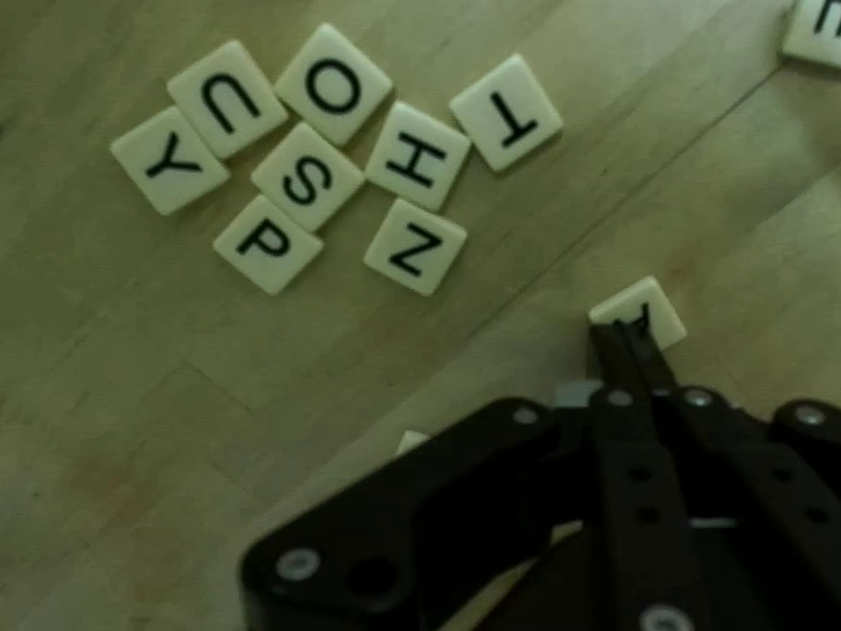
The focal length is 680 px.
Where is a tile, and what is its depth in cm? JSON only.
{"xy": [507, 114], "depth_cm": 14.6}
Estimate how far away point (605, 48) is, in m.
0.146
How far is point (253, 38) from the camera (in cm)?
14.2
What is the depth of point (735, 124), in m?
0.153
